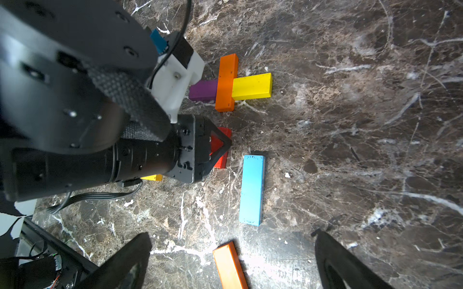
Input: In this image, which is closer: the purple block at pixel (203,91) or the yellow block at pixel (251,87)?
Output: yellow block
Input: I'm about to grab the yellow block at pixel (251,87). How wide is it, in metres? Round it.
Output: 0.03
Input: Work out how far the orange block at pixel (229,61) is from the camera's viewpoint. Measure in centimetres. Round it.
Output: 27
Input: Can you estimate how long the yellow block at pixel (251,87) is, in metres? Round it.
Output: 0.06
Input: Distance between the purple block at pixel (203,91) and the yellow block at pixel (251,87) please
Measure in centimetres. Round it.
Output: 9
